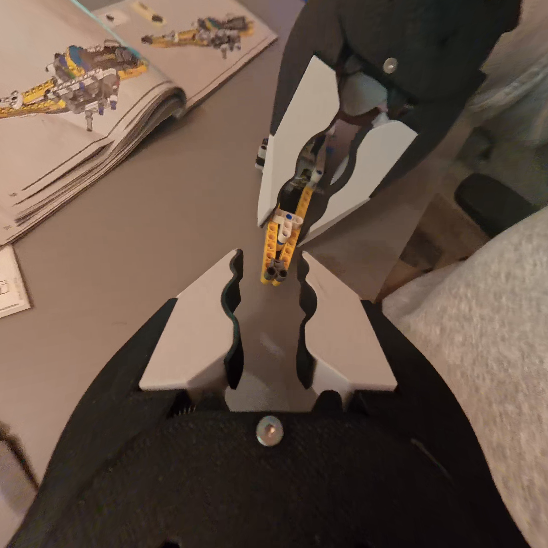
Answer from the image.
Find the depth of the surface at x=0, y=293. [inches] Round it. The camera is 6 inches from the surface at x=0, y=293.
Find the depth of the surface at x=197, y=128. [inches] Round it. The camera is 9 inches from the surface at x=197, y=128.
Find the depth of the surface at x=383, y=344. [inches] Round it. The camera is 3 inches from the surface at x=383, y=344.
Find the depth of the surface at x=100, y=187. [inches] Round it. The camera is 7 inches from the surface at x=100, y=187.
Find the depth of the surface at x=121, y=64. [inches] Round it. The camera is 7 inches from the surface at x=121, y=64.
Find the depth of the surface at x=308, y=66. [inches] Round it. The camera is 5 inches from the surface at x=308, y=66.
